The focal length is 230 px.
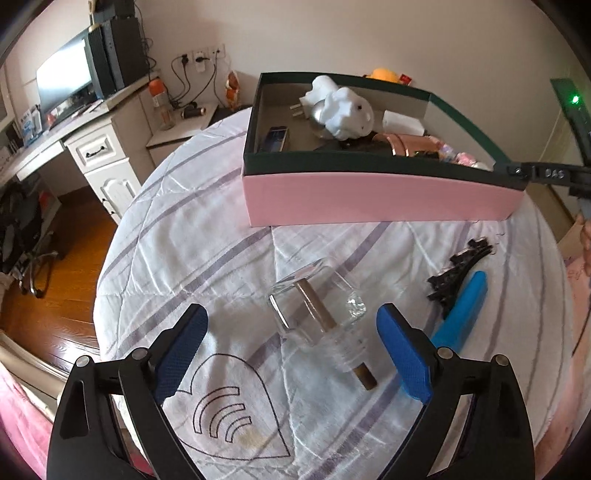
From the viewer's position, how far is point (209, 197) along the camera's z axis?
17.9cm

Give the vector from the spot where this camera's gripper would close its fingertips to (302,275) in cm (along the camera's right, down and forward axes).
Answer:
(0.8, -1.5, 0.7)

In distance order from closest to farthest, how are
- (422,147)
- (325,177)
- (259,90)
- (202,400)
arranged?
(202,400) → (325,177) → (422,147) → (259,90)

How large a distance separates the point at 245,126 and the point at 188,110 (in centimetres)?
93.6

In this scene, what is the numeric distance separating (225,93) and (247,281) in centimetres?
125.1

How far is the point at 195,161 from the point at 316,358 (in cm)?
21.3

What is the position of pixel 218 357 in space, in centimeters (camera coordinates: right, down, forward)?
(-3.8, 6.2, 10.7)

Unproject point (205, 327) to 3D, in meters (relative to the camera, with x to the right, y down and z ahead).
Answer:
(-0.045, 0.045, 0.109)

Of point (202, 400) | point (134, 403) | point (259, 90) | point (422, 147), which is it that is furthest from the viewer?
point (259, 90)

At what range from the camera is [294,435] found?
0.274 ft

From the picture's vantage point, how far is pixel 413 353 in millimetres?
69

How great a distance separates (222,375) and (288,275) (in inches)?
2.80

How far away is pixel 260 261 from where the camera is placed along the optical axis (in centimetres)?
14.5

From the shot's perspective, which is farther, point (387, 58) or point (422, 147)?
point (387, 58)

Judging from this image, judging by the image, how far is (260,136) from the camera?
20.1 cm

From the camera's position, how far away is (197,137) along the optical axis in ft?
0.823

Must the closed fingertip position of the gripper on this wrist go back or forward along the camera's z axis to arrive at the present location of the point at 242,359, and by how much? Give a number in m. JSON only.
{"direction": "back", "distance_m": 0.023}

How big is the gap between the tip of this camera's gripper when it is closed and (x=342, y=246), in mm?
53

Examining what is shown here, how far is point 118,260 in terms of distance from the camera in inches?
5.61

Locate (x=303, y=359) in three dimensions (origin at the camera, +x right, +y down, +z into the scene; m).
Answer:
(0.007, 0.061, 0.109)

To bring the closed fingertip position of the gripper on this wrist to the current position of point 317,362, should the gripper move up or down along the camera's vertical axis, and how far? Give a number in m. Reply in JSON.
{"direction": "down", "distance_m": 0.028}

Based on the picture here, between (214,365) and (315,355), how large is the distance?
55 mm

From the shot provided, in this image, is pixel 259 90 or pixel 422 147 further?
pixel 259 90

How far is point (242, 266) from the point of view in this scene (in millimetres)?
142

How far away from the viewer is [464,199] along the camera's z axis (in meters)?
0.150

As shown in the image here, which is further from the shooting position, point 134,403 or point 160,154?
point 160,154

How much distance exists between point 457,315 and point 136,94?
1.173m
